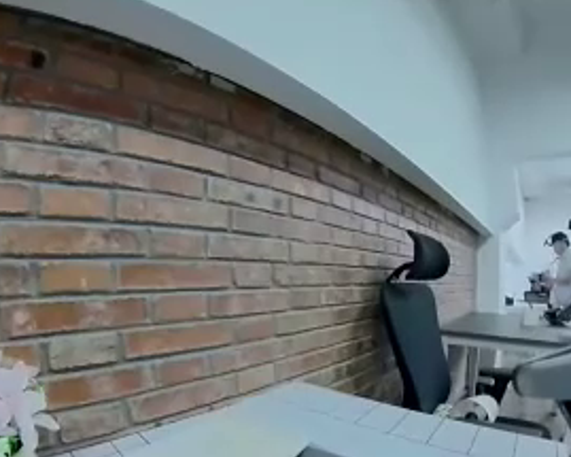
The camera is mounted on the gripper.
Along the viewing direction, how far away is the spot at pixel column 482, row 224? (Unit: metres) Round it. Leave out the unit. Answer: 2.10
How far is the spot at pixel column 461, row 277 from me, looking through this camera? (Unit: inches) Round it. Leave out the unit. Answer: 81
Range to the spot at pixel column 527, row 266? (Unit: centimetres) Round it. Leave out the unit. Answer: 366
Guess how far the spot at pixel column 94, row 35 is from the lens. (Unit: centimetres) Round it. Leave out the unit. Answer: 51
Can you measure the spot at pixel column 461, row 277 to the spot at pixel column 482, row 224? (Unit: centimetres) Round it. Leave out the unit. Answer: 41
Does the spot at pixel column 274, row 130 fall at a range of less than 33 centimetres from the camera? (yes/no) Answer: no
